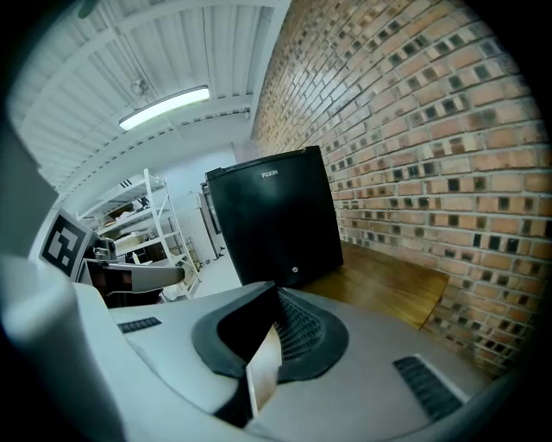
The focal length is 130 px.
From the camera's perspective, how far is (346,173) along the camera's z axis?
2.199 ft

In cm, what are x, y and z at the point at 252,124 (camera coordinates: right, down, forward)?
(-37.4, -162.6, 205.0)

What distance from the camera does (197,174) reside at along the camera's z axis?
3.98m

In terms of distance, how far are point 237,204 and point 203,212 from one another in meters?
3.17

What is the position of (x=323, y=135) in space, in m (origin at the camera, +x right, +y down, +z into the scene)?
(0.321, -0.511, 0.733)

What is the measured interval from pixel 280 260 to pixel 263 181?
272 mm

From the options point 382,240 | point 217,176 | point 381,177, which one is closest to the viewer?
point 217,176

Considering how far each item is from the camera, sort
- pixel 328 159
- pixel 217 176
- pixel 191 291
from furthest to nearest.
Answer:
pixel 191 291
pixel 328 159
pixel 217 176

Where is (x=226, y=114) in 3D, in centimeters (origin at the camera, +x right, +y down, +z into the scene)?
(-90.5, -195.5, 207.1)

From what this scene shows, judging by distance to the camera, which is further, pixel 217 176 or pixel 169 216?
pixel 169 216

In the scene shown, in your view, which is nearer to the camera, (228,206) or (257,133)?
(228,206)

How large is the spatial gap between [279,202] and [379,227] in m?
0.55

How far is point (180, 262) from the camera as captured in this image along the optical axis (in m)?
1.81

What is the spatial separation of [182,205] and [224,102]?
2457mm

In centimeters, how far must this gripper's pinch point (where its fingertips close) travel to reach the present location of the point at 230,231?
33.5

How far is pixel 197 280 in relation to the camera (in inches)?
80.41

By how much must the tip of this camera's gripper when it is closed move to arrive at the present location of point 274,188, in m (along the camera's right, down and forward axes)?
(0.012, -0.139, 0.307)

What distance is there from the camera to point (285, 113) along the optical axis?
102.3cm

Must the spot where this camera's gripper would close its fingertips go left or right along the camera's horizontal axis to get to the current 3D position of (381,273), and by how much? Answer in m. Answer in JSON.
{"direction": "right", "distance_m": 0.390}

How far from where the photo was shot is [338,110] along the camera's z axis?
54.4 centimetres

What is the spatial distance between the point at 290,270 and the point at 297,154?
0.41 m

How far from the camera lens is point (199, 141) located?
2058 millimetres

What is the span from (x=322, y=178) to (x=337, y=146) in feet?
1.32

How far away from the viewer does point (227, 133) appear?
2.17 metres

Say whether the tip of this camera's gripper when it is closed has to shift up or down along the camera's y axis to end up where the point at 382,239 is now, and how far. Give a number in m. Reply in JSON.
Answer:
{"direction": "down", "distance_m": 0.072}

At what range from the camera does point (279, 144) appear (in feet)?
4.50
